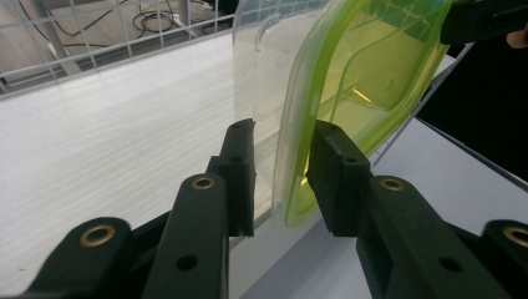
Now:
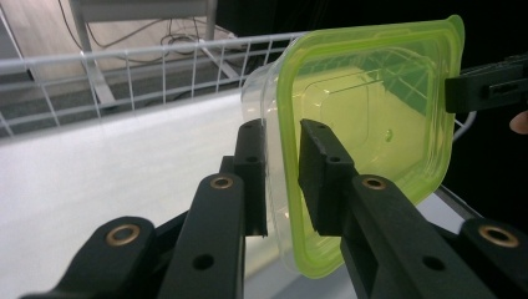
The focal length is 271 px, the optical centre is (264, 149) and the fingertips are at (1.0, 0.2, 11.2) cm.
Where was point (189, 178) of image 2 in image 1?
[170, 130]
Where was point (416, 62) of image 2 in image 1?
out of view
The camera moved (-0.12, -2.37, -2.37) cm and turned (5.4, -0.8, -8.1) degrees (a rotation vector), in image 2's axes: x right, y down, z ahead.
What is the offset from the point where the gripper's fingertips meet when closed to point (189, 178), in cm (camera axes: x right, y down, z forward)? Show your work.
Match in image 1: (170, 130)
Lens distortion: small
With the camera's turn undone = (170, 130) rotated by (-5.4, 0.8, 8.1) degrees = (176, 143)
Parallax in y = 143 - 178 = -35 px
Pixels from centre = 143 - 149 = -6 px
Depth = (focal length × move down - pixels from centre × move ahead) / parallax = (271 × (-2.37) - (-6) × (-2.37)) / (-35) = (-642.27 - 14.22) / (-35) = -656.49 / (-35) = 18.8 cm
Right of the camera = (x - centre x) × depth / focal length = (189 - 264) × 18.8 / 271 = -5.2 cm
Down from the camera = (y - centre y) × depth / focal length = (178 - 149) × 18.8 / 271 = 2.0 cm
Offset = (right, down, depth) - fingertips = (-5.2, 2.0, 18.8) - (1.0, 0.2, 11.2) = (-6.2, 1.8, 7.6) cm
Between the fingers? no
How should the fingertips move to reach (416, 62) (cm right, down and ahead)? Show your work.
Match in image 1: out of view, so can't triangulate
Estimated depth ≈ 18.0 cm
Right of the camera = (x - centre x) × depth / focal length = (416 - 264) × 18.0 / 271 = 10.1 cm
Down from the camera = (y - centre y) × depth / focal length = (62 - 149) × 18.0 / 271 = -5.8 cm
Offset = (right, down, depth) - fingertips = (10.1, -5.8, 18.0) - (1.0, 0.2, 11.2) = (9.1, -6.0, 6.8) cm
Between the fingers? no
